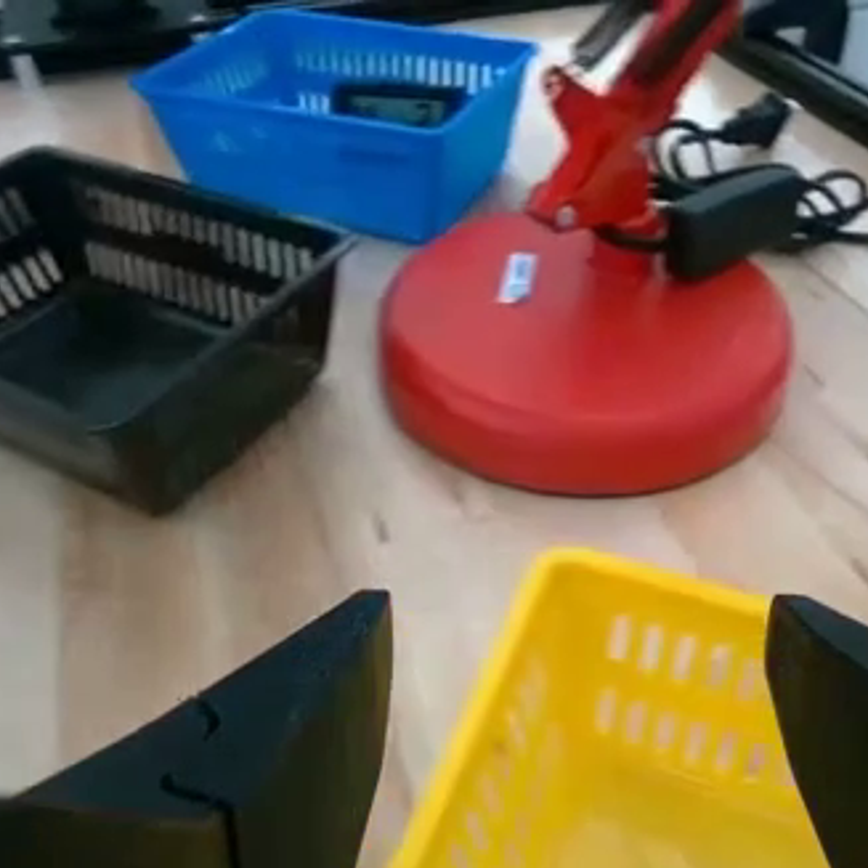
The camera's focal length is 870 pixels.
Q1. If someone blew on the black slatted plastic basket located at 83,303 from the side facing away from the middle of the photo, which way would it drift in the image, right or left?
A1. right

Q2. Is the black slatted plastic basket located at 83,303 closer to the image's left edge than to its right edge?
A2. yes

